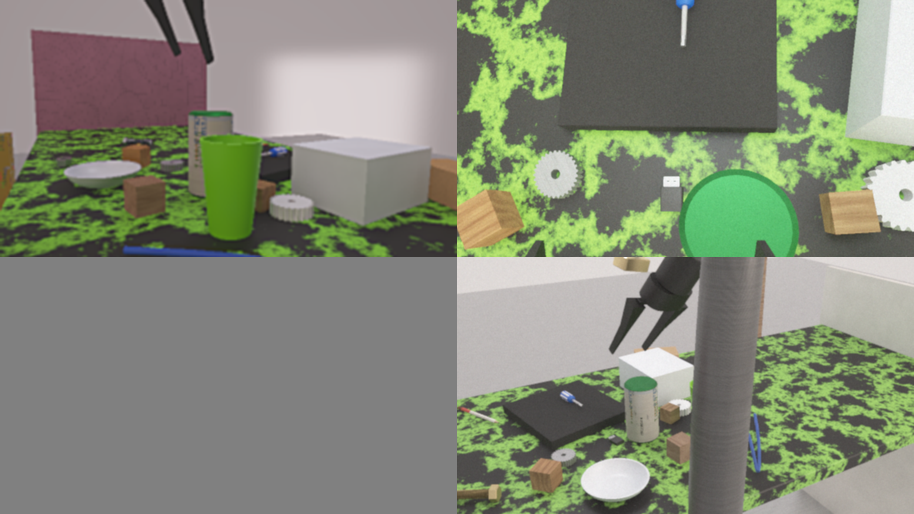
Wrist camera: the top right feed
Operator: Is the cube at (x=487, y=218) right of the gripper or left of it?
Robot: left
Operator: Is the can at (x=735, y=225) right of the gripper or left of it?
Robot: right
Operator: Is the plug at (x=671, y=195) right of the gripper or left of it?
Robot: right
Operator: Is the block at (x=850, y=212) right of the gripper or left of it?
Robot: right
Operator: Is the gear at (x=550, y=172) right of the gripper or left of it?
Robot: left
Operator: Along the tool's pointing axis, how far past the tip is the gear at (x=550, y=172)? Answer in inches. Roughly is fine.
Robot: 8 in
